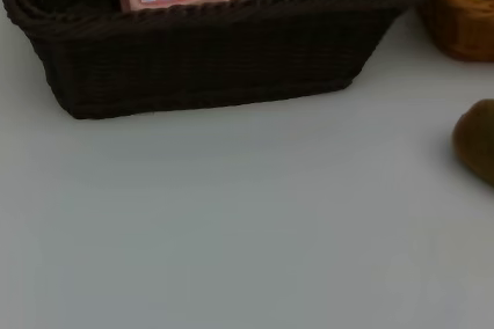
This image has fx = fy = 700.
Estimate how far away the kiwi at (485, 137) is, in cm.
50.4
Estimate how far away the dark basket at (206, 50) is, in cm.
51.5
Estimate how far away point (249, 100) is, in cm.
56.0
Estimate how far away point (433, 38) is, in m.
0.622
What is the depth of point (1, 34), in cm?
60.5
